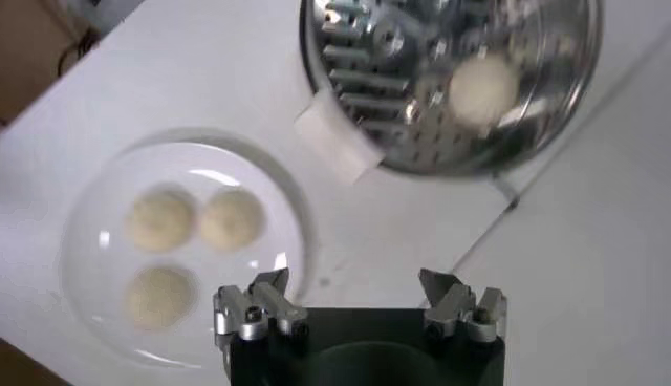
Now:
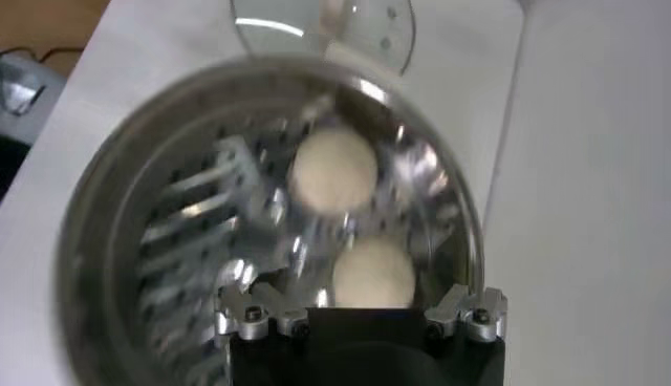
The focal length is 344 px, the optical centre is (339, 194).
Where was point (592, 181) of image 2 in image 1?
out of view
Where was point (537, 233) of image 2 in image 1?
[615, 131]
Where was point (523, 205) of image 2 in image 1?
[609, 103]
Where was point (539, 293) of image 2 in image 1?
[598, 183]
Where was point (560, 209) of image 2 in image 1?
[648, 111]
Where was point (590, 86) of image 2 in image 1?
out of view
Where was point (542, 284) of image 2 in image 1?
[604, 177]
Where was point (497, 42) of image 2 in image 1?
out of view
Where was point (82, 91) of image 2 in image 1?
out of view
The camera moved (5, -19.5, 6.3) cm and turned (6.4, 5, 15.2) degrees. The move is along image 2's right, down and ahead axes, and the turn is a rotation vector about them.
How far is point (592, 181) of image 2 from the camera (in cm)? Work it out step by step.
Same point in image 1: out of view, so can't triangulate
Estimated depth ≈ 47.9 cm
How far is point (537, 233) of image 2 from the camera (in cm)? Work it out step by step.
Same point in image 1: (615, 131)
Lens distortion: small
Without the rotation = (615, 131) rotated by (-6.4, -5, -15.2) degrees = (545, 112)
Shift in y = 112 − 233 = -121 px
Pixels from centre = 112 − 194 = -82 px
Depth = (focal length × move down − pixels from centre × move ahead) / shift = (344 × (-19.5) − (-82) × 6.3) / (-121) = (-6708 − (-516.6)) / (-121) = -6191.4 / (-121) = 51.2 cm
